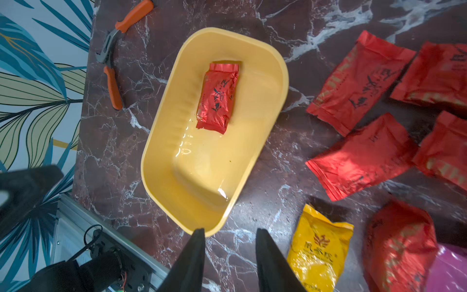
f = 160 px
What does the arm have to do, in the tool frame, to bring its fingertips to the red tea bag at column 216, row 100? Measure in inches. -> 0.8 to the left, 1.3 up and 7.1 forward
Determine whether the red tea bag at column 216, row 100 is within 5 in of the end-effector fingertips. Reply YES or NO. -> NO
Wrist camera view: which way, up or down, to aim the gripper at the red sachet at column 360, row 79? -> up
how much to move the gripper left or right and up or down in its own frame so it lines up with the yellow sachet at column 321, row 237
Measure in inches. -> 4.2 to the right and 3.5 down
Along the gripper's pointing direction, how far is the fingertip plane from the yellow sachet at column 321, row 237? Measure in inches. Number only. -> 2.5
